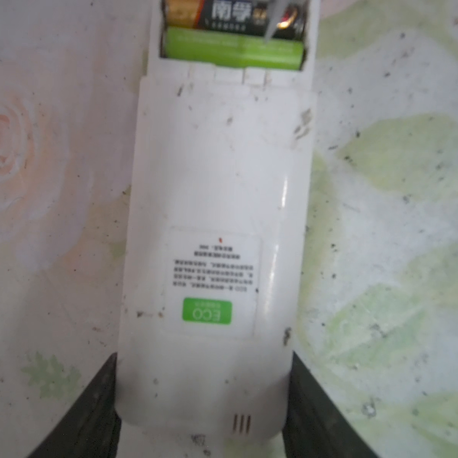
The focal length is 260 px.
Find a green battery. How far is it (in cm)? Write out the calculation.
Pixel: (227, 50)
Opposite edges: (165, 42), (302, 58)
Apparent size = sqrt((302 - 165)**2 + (58 - 42)**2) = 138 px
True size ~ 4.2 cm
Depth = focal length * true size / apparent size = 260 * 4.2 / 138 = 7.9 cm
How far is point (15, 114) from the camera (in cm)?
12.4
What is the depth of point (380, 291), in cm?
8.7
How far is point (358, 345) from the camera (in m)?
0.09
